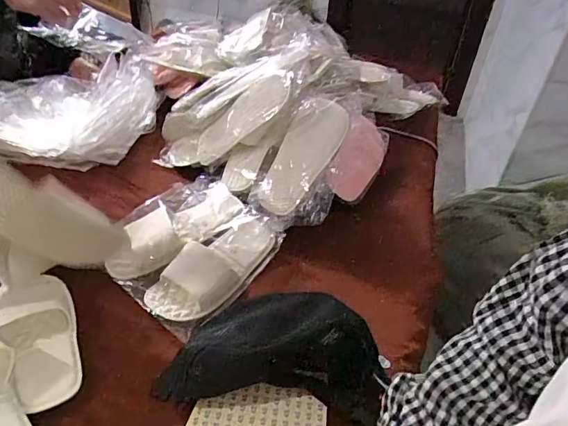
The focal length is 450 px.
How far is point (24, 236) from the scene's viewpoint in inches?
23.20

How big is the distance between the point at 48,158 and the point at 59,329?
42.8 centimetres

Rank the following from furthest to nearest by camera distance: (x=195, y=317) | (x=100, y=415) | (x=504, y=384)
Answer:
(x=195, y=317)
(x=100, y=415)
(x=504, y=384)

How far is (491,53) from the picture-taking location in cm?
227.5

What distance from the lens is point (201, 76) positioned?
1.062 m

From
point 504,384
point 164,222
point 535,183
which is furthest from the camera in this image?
point 535,183

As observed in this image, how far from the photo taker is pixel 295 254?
0.817 m

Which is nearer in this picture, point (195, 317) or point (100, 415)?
point (100, 415)

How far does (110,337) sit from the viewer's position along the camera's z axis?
2.029 ft

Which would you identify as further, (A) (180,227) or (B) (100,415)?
(A) (180,227)

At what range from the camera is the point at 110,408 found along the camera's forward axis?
55.4 cm

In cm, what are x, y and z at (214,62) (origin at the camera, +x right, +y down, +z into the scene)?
(-16.3, -35.2, 105.0)

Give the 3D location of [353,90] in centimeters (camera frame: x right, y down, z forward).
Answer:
(16.7, -29.4, 107.9)

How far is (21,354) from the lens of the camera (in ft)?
1.951

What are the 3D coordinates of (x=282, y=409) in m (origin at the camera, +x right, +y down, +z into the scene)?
(-0.002, 0.249, 0.571)

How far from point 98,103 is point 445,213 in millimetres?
1144

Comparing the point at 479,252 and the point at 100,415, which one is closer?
the point at 100,415

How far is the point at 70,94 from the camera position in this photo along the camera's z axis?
108.8cm

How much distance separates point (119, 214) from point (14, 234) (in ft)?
0.875

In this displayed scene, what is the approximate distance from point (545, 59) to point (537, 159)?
0.340m

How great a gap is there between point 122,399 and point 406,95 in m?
1.020

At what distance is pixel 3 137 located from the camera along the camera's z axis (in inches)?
35.01

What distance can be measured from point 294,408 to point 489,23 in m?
2.231
